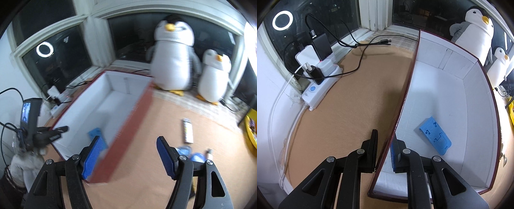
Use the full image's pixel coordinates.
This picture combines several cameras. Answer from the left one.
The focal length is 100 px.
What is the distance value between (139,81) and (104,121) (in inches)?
6.91

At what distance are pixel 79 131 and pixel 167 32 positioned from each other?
1.445ft

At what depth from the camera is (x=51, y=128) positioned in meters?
0.21

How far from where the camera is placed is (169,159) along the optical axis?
0.232ft

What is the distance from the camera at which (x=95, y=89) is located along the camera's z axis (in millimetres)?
332

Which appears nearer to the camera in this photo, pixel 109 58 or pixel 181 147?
pixel 181 147

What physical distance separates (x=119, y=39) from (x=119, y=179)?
630mm

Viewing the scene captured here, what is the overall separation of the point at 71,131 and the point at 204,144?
16.45 inches

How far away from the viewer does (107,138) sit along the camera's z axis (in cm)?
28.7

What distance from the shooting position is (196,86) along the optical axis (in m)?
0.37

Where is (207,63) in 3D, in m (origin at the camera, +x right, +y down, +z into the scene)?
(0.271, -0.166, 0.234)

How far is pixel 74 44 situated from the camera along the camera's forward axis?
39.4 cm

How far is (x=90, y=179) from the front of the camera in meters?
0.13

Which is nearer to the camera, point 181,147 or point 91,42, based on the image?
point 181,147

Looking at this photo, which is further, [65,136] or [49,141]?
[65,136]

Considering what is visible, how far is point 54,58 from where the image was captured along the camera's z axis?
1.101ft

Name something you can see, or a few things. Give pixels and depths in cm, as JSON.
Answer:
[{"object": "table", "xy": [160, 128], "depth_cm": 28.2}]

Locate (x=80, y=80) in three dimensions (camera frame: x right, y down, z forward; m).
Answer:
(-0.282, -0.178, 0.507)
